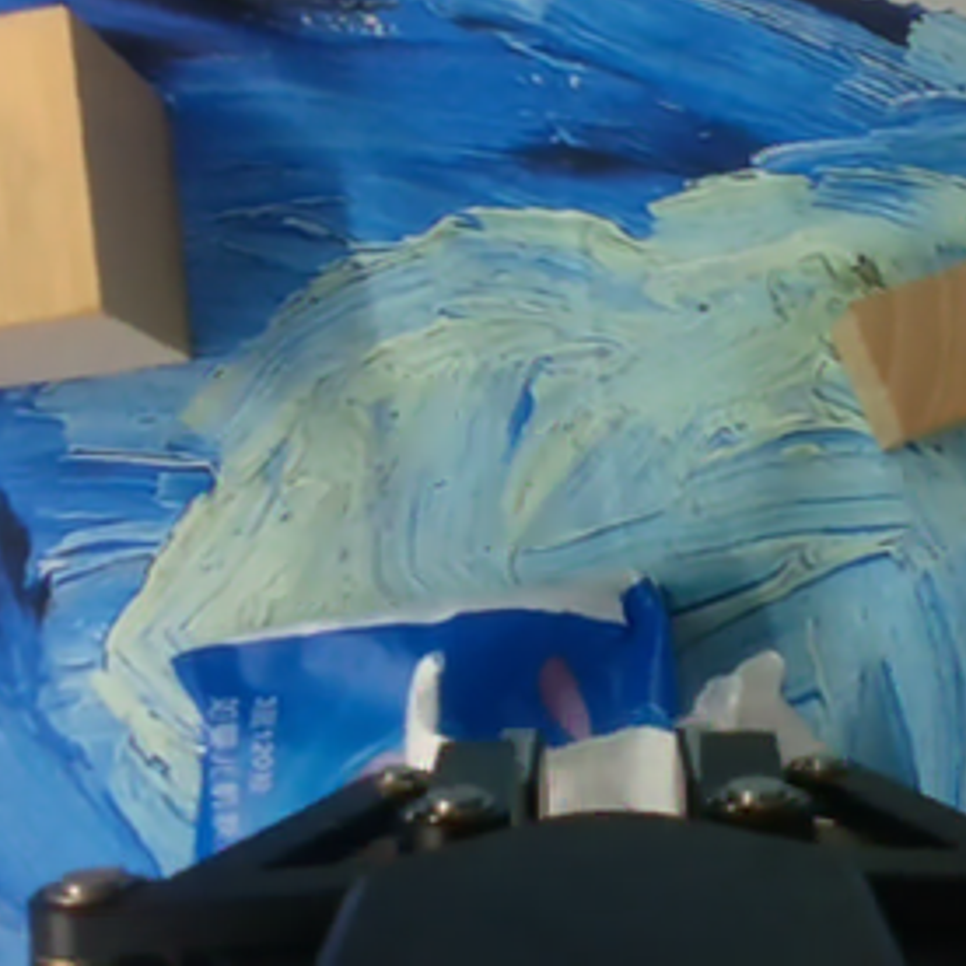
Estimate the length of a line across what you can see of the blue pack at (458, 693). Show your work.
Physical size: about 8.7 cm
Edge pixels: (206, 751), (670, 645)
Apparent size = sqrt((670 - 206)^2 + (751 - 645)^2) = 476 px
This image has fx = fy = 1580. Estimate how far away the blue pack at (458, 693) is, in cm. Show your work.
Distance = focal length * physical size / apparent size = 1580 * 8.7 / 476 = 28.9 cm
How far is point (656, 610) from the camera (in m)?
0.30
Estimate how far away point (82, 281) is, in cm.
28.8
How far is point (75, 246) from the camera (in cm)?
28.9
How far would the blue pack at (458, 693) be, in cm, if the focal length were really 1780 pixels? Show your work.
Distance = focal length * physical size / apparent size = 1780 * 8.7 / 476 = 32.5 cm
